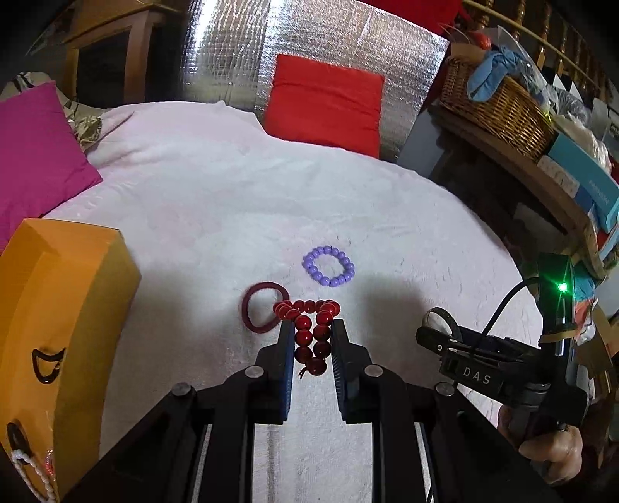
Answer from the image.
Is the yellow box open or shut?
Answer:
The yellow box is open.
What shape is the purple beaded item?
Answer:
It is a round ring.
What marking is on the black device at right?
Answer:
White text reading "DAS".
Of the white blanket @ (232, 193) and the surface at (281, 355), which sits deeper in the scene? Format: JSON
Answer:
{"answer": "white blanket @ (232, 193)"}
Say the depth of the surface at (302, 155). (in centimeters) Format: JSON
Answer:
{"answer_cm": 49.1}
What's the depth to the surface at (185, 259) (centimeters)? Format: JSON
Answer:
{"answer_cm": 23.1}
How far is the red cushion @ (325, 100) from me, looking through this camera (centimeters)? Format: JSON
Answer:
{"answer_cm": 64.3}
